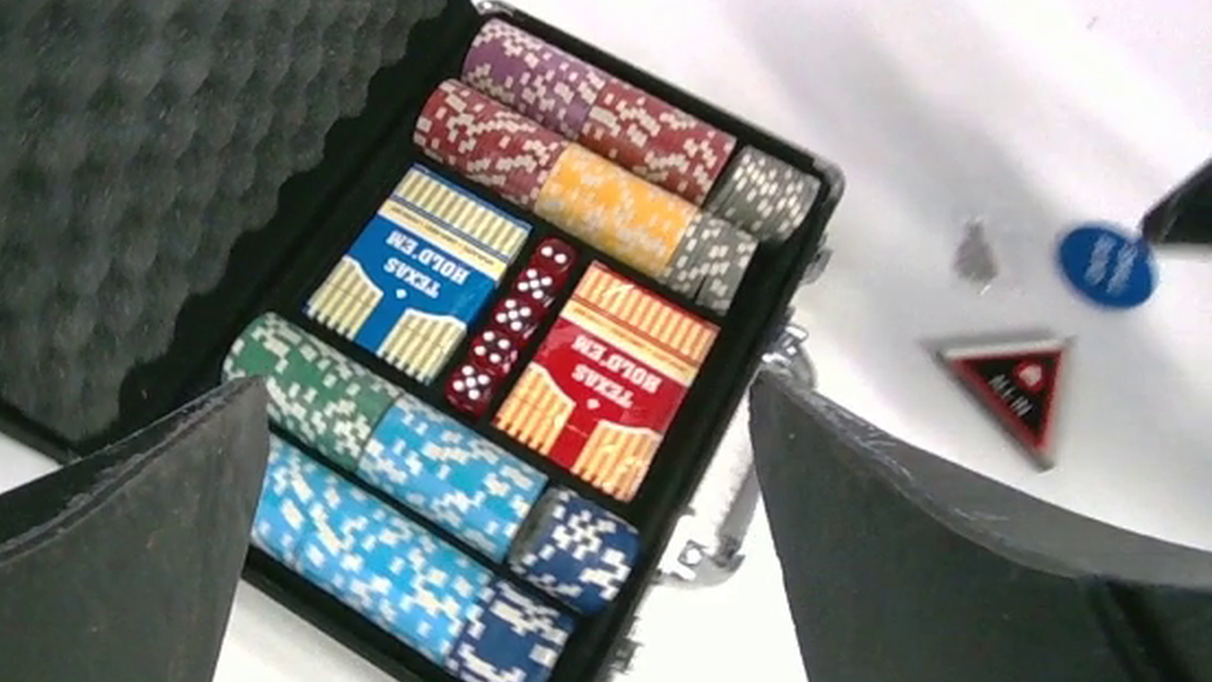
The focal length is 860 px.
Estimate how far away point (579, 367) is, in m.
0.371
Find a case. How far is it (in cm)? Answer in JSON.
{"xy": [143, 27], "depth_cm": 25.6}
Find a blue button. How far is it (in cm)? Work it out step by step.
Location: (1107, 262)
Endpoints: (1059, 266), (1153, 266)
Apparent span = 1153 - 1059 = 94 px
Physical span ≈ 5.0 cm
Depth = focal length · physical span / apparent span = 860 · 5.0 / 94 = 45.7 cm
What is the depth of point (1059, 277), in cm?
43.5
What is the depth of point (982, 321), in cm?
42.2
